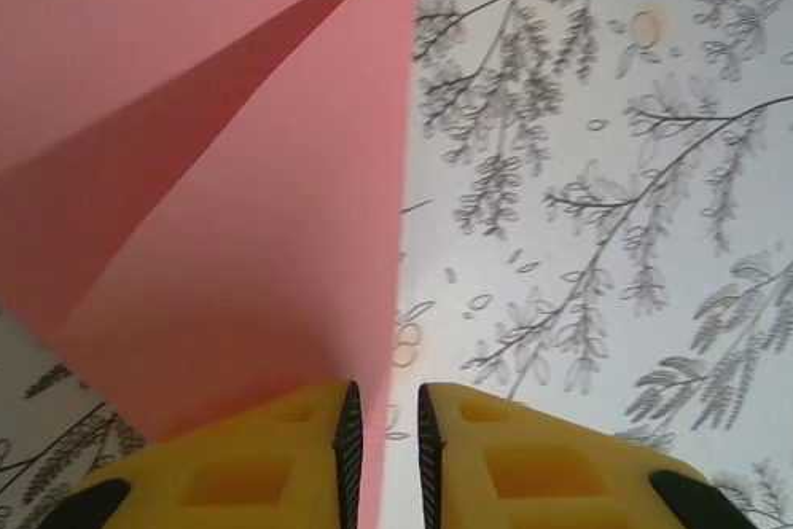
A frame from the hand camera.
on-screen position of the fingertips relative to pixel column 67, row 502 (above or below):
Above.
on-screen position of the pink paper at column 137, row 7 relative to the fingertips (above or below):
Above.
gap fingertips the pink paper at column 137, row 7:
3 in.
